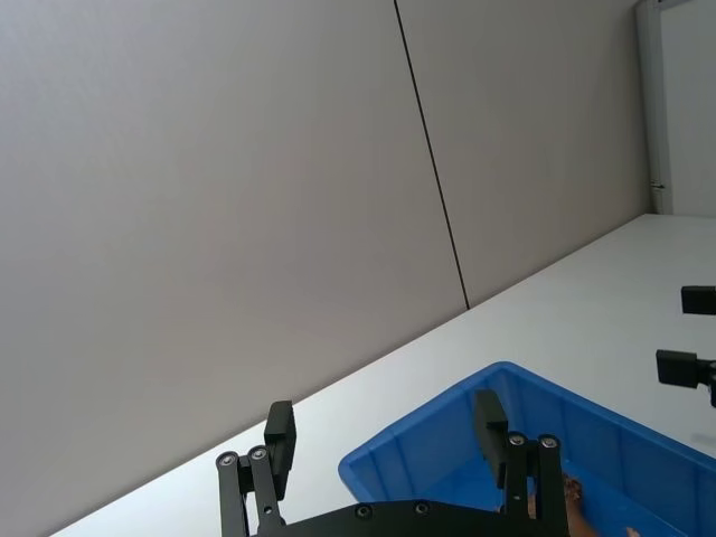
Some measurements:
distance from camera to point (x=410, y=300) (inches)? 24.0 inches
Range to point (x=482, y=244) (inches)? 25.7 inches
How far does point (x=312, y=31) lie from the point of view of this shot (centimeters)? 49.6 centimeters
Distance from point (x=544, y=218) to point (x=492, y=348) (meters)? 0.268 meters
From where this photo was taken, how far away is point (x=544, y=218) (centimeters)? 69.7 centimeters
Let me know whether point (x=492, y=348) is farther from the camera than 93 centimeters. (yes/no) No
